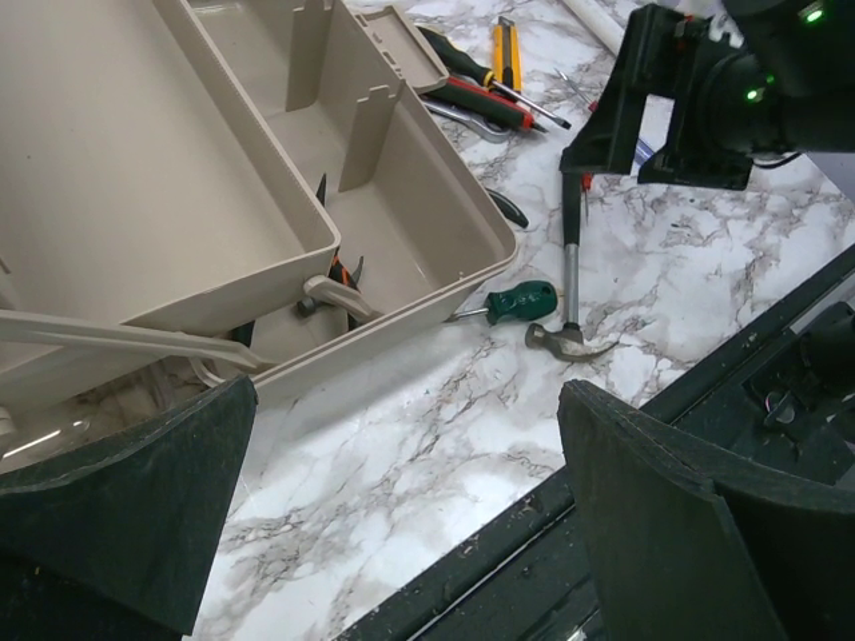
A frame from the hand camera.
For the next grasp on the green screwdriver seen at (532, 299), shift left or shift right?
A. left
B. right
B
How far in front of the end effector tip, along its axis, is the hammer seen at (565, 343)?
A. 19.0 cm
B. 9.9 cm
A
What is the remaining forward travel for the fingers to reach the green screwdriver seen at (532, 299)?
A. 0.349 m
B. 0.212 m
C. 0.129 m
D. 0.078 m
B
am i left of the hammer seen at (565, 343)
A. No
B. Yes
B
